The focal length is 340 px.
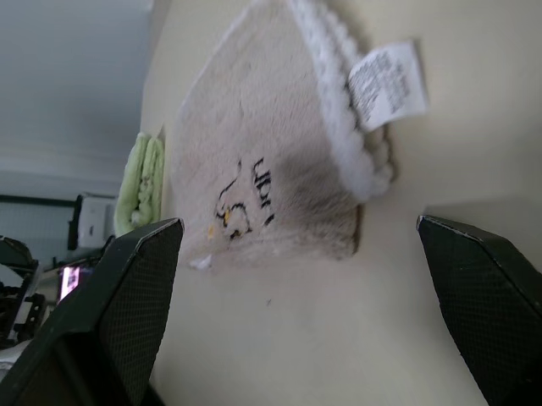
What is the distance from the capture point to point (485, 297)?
69mm

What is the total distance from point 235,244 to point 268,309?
36 millimetres

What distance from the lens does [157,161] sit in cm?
45.6

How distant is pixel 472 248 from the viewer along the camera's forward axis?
72 mm

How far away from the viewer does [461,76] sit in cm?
9.1

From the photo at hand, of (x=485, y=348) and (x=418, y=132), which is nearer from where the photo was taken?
(x=485, y=348)

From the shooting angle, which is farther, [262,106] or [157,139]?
[157,139]

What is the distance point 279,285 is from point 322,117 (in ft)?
0.26

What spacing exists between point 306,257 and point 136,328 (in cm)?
8.3

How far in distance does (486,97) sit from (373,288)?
65mm

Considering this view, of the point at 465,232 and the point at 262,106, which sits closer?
the point at 465,232

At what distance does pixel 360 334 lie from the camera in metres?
0.12

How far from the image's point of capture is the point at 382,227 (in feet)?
0.36

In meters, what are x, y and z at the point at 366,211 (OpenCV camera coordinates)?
(0.033, 0.003, 0.114)

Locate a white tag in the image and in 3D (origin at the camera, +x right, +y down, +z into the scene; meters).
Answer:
(387, 83), at (0.038, -0.039, 0.107)

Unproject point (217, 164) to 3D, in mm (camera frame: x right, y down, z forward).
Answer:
(-30, -23, 197)

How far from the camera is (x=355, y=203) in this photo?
0.374 ft

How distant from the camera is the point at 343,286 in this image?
0.401ft
